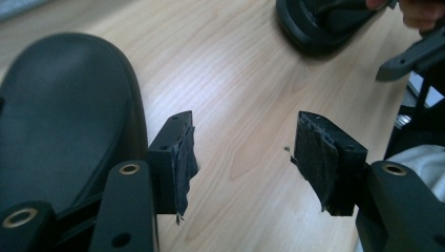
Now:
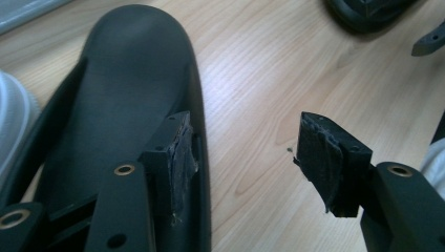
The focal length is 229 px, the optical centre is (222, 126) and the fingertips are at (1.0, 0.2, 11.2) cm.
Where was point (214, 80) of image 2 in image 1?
[163, 112]
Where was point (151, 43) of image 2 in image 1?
[85, 78]
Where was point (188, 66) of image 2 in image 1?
[129, 101]
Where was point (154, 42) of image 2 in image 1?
[89, 76]
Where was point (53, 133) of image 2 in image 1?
out of view
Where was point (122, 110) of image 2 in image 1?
[48, 159]
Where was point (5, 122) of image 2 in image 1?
out of view
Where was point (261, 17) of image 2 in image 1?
[215, 41]
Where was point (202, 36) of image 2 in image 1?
[149, 64]
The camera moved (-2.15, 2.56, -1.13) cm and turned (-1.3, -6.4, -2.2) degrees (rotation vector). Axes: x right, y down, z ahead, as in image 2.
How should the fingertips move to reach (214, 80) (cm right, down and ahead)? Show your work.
Same point in image 1: (163, 112)
Lens distortion: small
Without the rotation = (163, 112) rotated by (1.3, 6.4, 2.2) degrees = (190, 105)
Shift in y = 105 - 80 = 25 px
Pixels from centre = 105 - 126 = -21 px
Depth = (focal length * move down - pixels from centre * move ahead) / shift = (229 * 2.56 - (-21) * (-1.13)) / 25 = (586.24 - 23.73) / 25 = 562.51 / 25 = 22.5 cm
Right of the camera = (x - centre x) * depth / focal length = (214 - 222) * 22.5 / 229 = -0.8 cm
Down from the camera = (y - centre y) * depth / focal length = (80 - 126) * 22.5 / 229 = -4.5 cm
Offset = (right, down, depth) - fingertips = (-0.8, -4.5, 22.5) - (1.0, 0.2, 11.2) = (-1.8, -4.7, 11.3) cm
Between the fingers? no
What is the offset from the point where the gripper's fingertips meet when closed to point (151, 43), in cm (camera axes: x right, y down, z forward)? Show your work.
Same point in image 1: (85, 78)
Lens distortion: small
Without the rotation = (85, 78) rotated by (1.3, 6.4, 2.2) degrees = (119, 71)
Shift in x = 119 - 151 = -32 px
Pixels from centre = 119 - 222 = -103 px
Depth = (focal length * move right - pixels from centre * move ahead) / shift = (229 * (-2.15) - (-103) * (-1.13)) / (-32) = (-492.35 - 116.39) / (-32) = -608.74 / (-32) = 19.0 cm
Right of the camera = (x - centre x) * depth / focal length = (151 - 222) * 19.0 / 229 = -5.9 cm
Down from the camera = (y - centre y) * depth / focal length = (43 - 126) * 19.0 / 229 = -6.9 cm
Offset = (right, down, depth) - fingertips = (-5.9, -6.9, 19.0) - (1.0, 0.2, 11.2) = (-6.9, -7.1, 7.8) cm
Between the fingers? no
